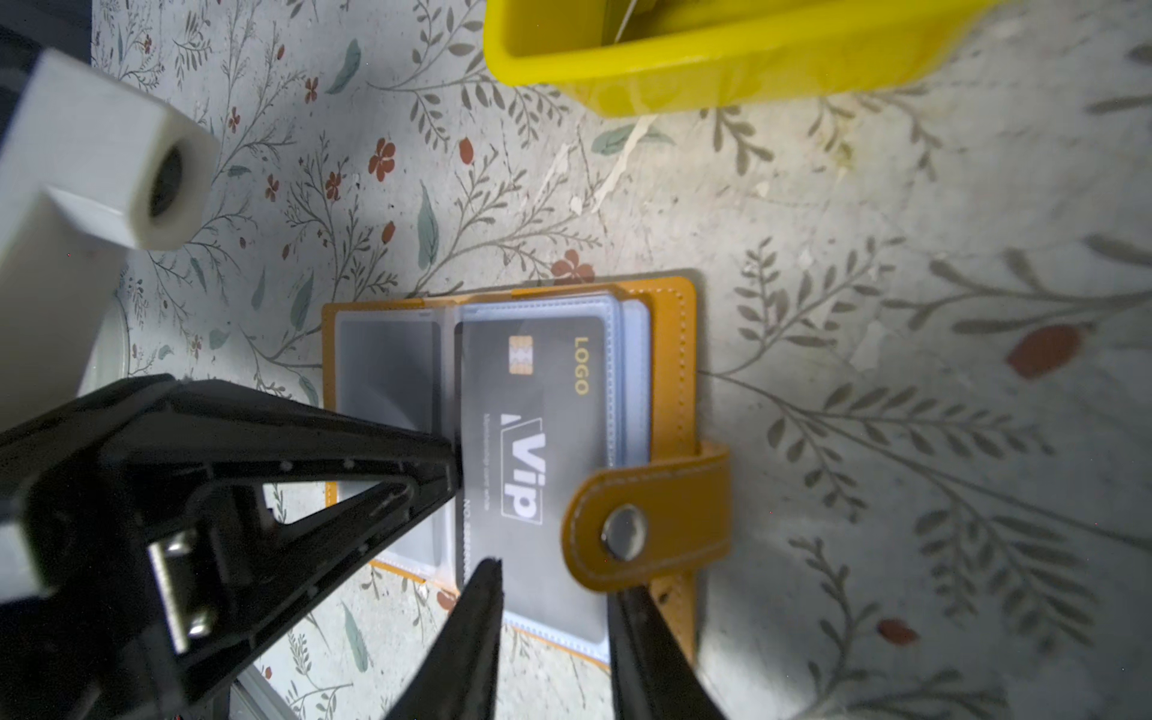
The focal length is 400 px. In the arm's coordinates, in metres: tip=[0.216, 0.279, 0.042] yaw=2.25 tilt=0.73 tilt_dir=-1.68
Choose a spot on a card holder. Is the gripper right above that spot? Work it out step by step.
Card holder: at (666, 348)
Going straight down, the gripper lands at: (607, 533)
Gap right in the picture ≈ 0.019 m
Gap up in the picture ≈ 0.051 m
Picture right, in the arm's axes = (cos(yaw), sin(yaw)) = (cos(2.25), sin(2.25)) = (-0.628, 0.778)
Picture up, in the arm's axes = (-sin(yaw), cos(yaw)) = (-0.778, -0.628)
Move = gap right × picture right + gap up × picture up = 0.019 × (-0.628, 0.778) + 0.051 × (-0.778, -0.628) = (-0.052, -0.017) m
New position = tip + move = (0.216, 0.279) + (-0.052, -0.017) = (0.164, 0.262) m
Length of the move = √((-0.052)² + (-0.017)²) = 0.055 m
Lined up (within 0.02 m)? 0.055 ≥ 0.02, so no
